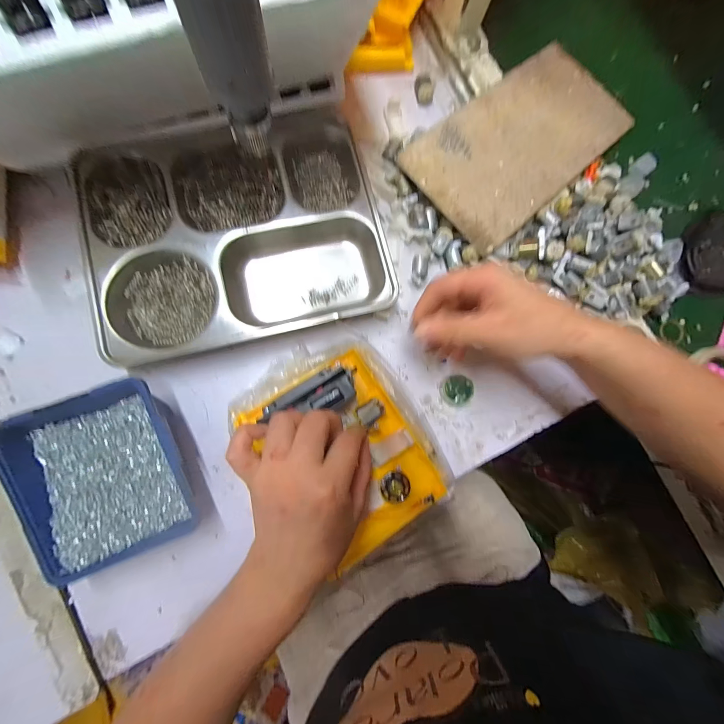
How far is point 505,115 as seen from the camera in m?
0.360

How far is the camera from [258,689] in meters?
0.715

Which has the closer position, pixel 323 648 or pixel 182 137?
pixel 182 137

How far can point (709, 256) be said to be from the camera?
37.4 cm

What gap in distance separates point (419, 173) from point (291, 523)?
0.354m

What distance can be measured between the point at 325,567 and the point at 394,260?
0.303 metres

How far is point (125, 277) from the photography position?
0.974ft

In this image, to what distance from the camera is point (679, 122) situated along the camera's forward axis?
394 millimetres

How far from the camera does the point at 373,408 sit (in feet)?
0.947

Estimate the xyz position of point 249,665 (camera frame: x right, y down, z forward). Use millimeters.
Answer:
(-78, 212, 215)

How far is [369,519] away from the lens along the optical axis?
29.0 cm

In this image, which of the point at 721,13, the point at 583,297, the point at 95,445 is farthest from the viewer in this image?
the point at 721,13

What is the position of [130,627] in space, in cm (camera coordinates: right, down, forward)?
(-21.8, 25.1, 29.0)

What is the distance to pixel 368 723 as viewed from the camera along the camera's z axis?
0.621 feet

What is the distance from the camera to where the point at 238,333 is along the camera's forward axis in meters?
0.301

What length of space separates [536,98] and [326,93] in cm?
25.3

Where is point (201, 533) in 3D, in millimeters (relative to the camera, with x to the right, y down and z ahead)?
(-155, 165, 296)

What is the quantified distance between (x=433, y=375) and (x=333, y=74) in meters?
0.336

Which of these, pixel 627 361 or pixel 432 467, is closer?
pixel 627 361

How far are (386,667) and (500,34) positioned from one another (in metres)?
0.728

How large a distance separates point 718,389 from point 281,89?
1.514ft

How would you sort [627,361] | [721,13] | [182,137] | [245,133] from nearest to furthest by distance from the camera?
[245,133] < [627,361] < [182,137] < [721,13]

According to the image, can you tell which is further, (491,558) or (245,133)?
(491,558)
